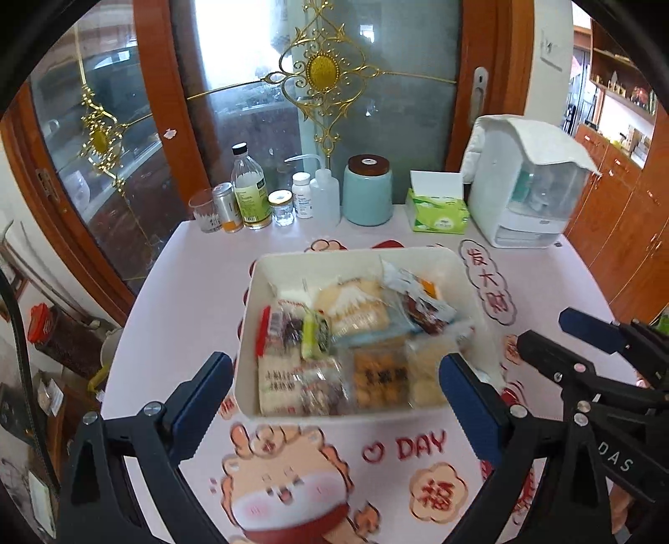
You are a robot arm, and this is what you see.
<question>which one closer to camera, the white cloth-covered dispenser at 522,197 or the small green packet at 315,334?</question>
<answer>small green packet</answer>
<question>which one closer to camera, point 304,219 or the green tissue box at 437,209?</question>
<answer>green tissue box at 437,209</answer>
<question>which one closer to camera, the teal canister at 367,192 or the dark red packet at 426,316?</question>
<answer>dark red packet</answer>
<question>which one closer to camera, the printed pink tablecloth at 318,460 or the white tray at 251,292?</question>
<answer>printed pink tablecloth</answer>
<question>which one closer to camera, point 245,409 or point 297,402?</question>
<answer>point 245,409</answer>
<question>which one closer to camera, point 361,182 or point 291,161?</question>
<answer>point 361,182</answer>
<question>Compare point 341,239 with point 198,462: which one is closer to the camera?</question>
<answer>point 198,462</answer>
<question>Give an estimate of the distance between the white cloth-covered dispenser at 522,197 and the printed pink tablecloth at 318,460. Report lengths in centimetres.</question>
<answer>59</answer>
